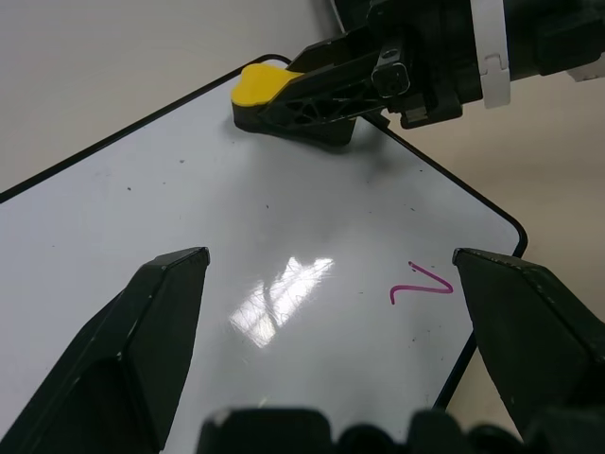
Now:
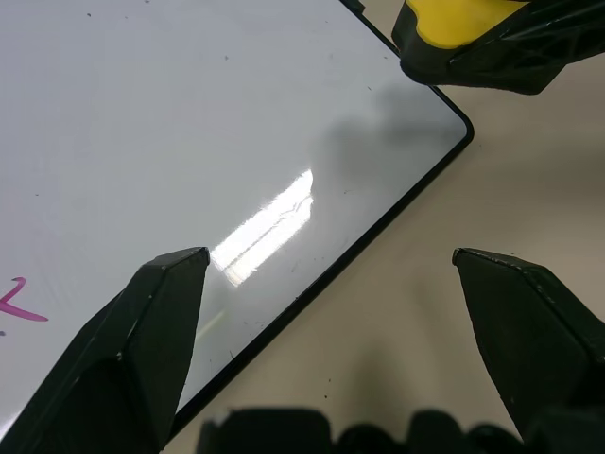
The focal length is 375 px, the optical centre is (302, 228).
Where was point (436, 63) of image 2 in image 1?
moved
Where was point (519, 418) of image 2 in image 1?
on the gripper
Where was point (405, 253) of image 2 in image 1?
[485, 415]
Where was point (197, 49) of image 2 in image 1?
[228, 213]
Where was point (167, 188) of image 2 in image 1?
[225, 389]
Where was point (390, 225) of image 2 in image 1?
[461, 380]
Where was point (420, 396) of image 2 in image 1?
out of view
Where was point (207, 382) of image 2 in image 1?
out of view
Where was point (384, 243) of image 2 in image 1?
[460, 405]
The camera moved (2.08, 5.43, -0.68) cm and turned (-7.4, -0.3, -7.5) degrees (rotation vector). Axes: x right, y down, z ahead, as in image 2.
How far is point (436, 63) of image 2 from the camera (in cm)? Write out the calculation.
Same point in image 1: it moved, so can't triangulate
Estimated depth ≈ 12.8 cm
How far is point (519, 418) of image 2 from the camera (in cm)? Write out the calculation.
Same point in image 1: it moves with the camera, so can't triangulate
Estimated depth ≈ 7.4 cm
